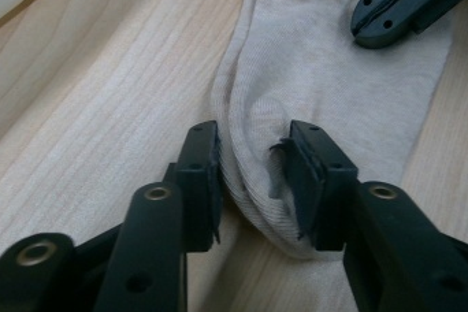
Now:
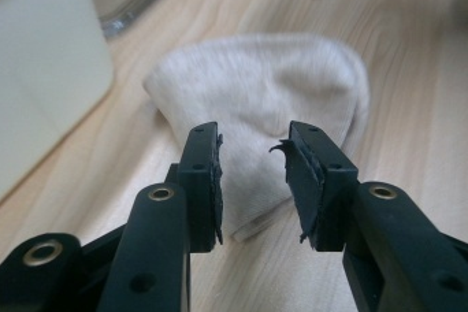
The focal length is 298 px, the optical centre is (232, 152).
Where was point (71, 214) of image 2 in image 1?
[34, 78]
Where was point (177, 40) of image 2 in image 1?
out of view
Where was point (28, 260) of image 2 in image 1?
on the gripper
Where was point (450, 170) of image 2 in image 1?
[450, 78]
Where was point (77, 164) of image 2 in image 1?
[43, 30]
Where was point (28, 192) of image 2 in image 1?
out of view
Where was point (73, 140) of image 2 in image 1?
[39, 4]
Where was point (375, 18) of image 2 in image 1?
out of view
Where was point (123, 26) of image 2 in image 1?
out of view
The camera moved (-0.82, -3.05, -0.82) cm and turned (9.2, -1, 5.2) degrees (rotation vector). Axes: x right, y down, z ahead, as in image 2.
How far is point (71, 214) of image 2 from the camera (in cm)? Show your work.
Match in image 1: (34, 78)
Lens distortion: small
Without the rotation = (34, 78) rotated by (-9.2, 1, -5.2) degrees = (42, 145)
Disparity in y = 145 − 214 = -69 px
Pixels from centre = 145 − 152 = -7 px
Depth = (focal length × move down − pixels from centre × move ahead) / disparity = (298 × (-3.05) − (-7) × (-0.82)) / (-69) = (-908.9 − 5.74) / (-69) = -914.64 / (-69) = 13.3 cm
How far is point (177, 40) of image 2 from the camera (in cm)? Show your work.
Match in image 1: out of view, so can't triangulate
Depth ≈ 19.5 cm
